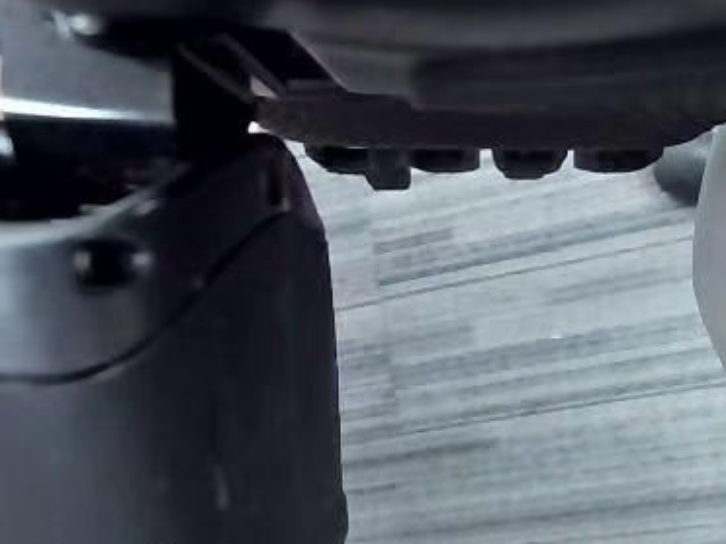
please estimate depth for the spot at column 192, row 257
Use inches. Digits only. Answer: 2.1
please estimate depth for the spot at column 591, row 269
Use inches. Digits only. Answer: 21.1
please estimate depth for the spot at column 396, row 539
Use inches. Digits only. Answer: 22.3
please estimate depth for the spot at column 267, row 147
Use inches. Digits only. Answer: 2.6
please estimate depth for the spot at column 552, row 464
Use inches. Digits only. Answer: 20.5
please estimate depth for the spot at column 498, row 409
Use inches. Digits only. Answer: 21.6
